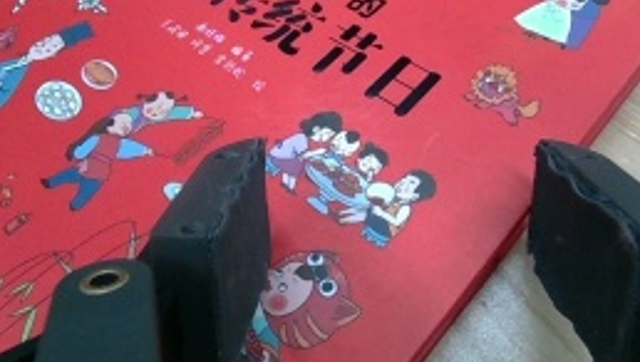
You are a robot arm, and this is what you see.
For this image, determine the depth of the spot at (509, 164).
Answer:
9.9 centimeters
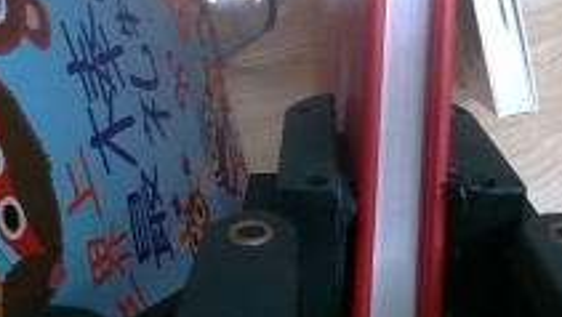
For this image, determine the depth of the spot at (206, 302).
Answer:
6.2 centimeters
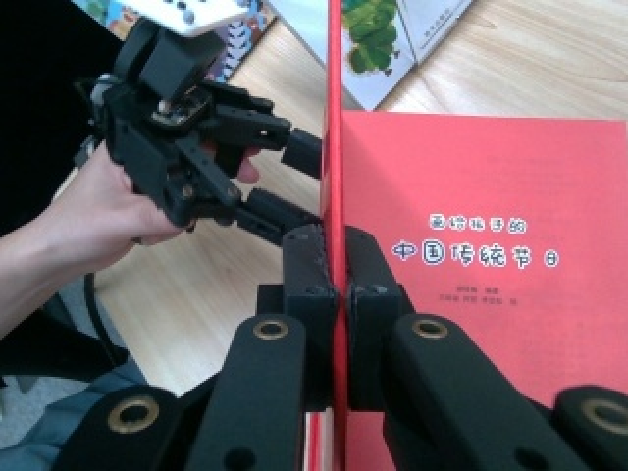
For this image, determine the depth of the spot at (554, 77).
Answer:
30.6 centimeters
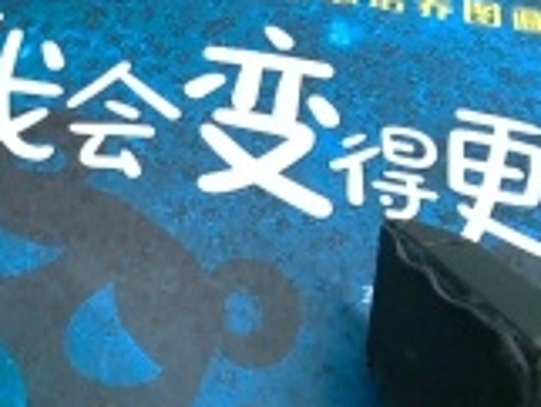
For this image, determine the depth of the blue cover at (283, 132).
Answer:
13.2 centimeters
